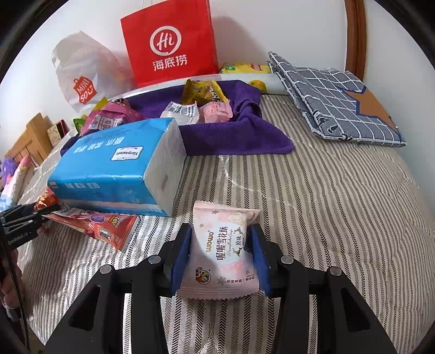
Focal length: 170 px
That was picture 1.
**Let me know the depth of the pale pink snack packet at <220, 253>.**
9.7 centimetres

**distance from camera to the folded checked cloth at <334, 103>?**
22.9 centimetres

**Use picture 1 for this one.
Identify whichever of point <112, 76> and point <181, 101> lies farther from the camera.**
point <112, 76>

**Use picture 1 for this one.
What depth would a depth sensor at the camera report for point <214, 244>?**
10.1 centimetres

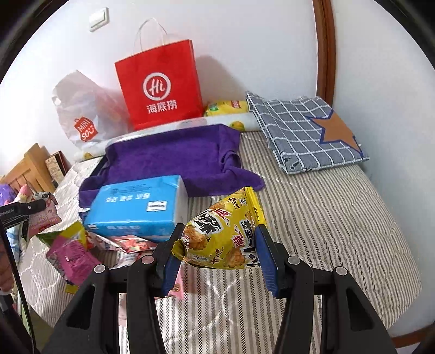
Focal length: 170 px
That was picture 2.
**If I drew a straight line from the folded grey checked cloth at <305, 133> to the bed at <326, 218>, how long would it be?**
22.2 centimetres

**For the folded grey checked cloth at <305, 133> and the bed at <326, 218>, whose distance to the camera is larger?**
the folded grey checked cloth

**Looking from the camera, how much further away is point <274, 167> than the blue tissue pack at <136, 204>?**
12.1 centimetres

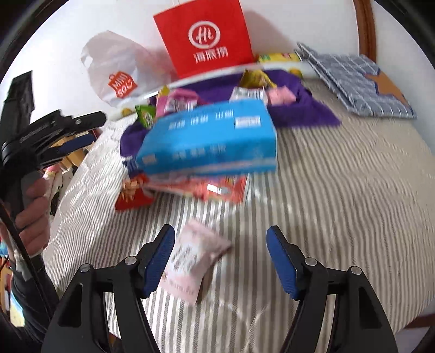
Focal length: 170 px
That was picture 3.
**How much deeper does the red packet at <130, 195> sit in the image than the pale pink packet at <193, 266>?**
5.6 centimetres

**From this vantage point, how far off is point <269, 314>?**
10.2 centimetres

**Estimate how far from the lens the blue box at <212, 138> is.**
15.6 centimetres

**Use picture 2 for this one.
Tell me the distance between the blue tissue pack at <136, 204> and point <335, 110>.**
68.0 centimetres

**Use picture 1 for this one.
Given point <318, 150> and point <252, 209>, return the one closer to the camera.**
point <252, 209>

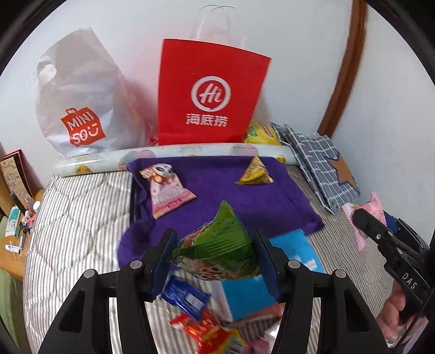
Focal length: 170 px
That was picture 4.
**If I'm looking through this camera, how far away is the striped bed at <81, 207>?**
24.3 centimetres

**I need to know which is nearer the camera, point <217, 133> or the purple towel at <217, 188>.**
the purple towel at <217, 188>

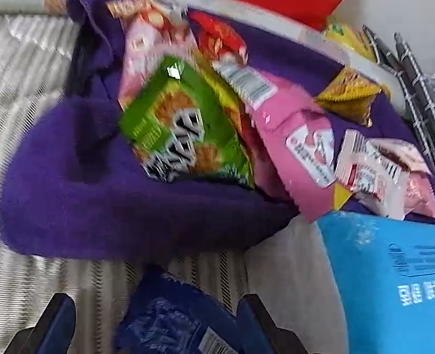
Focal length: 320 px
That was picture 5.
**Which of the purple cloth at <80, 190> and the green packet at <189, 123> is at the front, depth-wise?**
the purple cloth

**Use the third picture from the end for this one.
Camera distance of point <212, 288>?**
12.7 centimetres

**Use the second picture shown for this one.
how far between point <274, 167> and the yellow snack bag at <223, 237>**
25.6 centimetres

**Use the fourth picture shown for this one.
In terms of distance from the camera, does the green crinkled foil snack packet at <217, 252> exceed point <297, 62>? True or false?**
false

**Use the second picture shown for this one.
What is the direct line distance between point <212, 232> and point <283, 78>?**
61.3 centimetres

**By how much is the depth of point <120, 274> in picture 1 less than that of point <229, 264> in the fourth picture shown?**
2.6 centimetres

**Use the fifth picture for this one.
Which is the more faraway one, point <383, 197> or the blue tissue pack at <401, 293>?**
point <383, 197>

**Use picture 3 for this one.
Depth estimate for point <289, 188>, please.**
16.7 centimetres

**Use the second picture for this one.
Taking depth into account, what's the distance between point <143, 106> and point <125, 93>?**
7.6 centimetres

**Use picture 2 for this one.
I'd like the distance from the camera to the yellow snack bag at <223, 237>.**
9.8 centimetres

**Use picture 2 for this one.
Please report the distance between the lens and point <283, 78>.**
48.4 centimetres

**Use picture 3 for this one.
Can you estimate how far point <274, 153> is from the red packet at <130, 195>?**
17.0 centimetres

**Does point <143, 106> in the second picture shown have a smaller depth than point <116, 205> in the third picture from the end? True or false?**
false

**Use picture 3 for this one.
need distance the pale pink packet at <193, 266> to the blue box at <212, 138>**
11.7 centimetres

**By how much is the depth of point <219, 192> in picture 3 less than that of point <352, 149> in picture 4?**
33.0 centimetres

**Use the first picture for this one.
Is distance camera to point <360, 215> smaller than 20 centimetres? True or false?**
true

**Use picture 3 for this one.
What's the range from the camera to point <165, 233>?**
9.9 centimetres

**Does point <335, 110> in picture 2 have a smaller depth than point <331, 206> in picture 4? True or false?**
false

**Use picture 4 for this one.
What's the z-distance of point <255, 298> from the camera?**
15.2 centimetres

